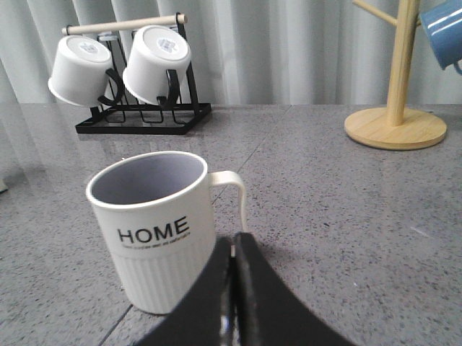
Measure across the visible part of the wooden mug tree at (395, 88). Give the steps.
Physical span ≈ 15.8 cm
Edge pixels: (395, 19), (395, 149)
Span in pixels = 149 - 19 = 130 px
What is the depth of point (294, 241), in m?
0.316
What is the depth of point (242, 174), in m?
0.441
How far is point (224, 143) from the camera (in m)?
0.537
